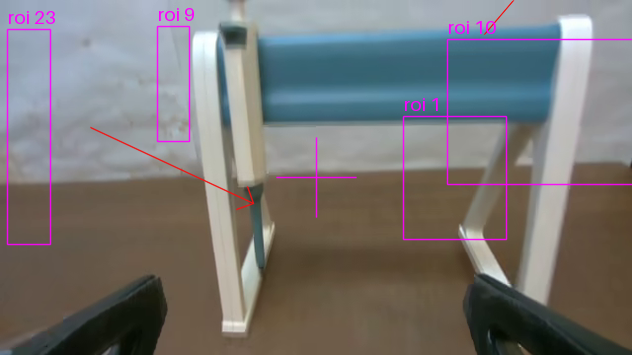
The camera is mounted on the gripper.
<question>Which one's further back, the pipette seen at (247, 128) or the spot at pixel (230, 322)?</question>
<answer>The spot at pixel (230, 322)</answer>
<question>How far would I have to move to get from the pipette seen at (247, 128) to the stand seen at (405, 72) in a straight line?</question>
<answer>Roughly 13.0 cm</answer>
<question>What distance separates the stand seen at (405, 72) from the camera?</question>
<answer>Roughly 25.2 cm</answer>
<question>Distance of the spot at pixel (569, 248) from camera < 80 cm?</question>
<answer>Yes</answer>
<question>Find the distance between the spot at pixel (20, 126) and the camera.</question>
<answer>Roughly 58.3 cm</answer>
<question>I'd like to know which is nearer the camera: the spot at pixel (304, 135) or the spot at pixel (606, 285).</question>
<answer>The spot at pixel (606, 285)</answer>
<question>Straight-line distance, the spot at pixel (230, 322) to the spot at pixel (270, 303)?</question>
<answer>Roughly 4.9 cm</answer>
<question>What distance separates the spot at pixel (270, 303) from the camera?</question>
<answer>Roughly 36.4 cm</answer>
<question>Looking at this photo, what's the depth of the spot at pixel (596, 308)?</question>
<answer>Roughly 33.7 cm</answer>
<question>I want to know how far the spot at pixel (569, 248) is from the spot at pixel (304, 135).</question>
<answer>Roughly 41.8 cm</answer>
